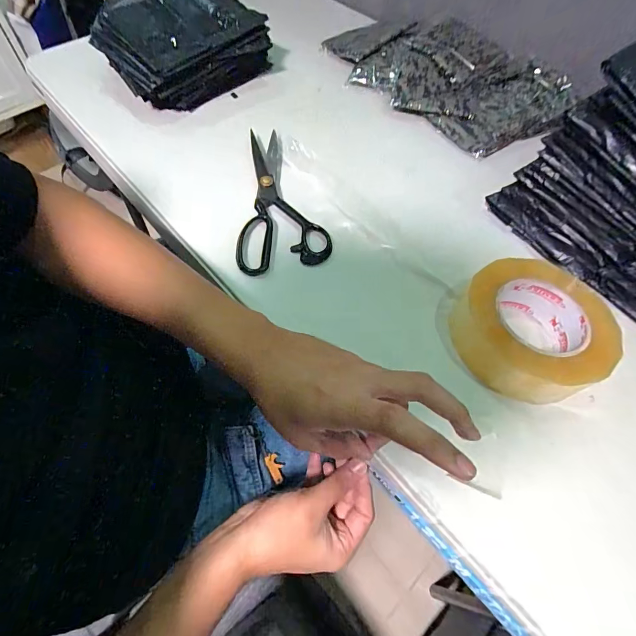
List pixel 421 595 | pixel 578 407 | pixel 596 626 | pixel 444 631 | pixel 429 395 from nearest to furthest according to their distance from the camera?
1. pixel 429 395
2. pixel 596 626
3. pixel 578 407
4. pixel 444 631
5. pixel 421 595

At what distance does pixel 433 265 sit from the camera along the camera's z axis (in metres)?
0.439

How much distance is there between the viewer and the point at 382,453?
344mm

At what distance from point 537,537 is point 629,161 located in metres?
0.327

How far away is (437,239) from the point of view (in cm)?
45.9

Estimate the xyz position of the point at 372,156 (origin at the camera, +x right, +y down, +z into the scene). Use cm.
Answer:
(7.5, -23.5, 52.8)

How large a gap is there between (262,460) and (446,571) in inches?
27.35

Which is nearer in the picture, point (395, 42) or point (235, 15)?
point (235, 15)

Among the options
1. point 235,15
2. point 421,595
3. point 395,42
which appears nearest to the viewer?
point 235,15

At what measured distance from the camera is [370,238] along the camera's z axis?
454mm

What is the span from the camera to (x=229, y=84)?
1.825ft

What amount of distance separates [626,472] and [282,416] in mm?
298

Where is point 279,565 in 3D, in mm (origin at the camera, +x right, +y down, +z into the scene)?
(-35, 203, 337)

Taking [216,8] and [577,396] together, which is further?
[216,8]

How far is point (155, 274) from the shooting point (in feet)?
1.030

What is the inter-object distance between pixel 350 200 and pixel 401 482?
321 mm

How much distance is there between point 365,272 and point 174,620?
35.4 cm

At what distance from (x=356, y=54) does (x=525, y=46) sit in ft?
0.864

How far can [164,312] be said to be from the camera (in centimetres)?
31.5

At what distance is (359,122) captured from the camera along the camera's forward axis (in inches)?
21.85

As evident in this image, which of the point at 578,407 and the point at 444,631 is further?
the point at 444,631

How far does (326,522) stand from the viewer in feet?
1.186

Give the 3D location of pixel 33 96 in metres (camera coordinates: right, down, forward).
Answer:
(-0.941, -0.734, 1.096)
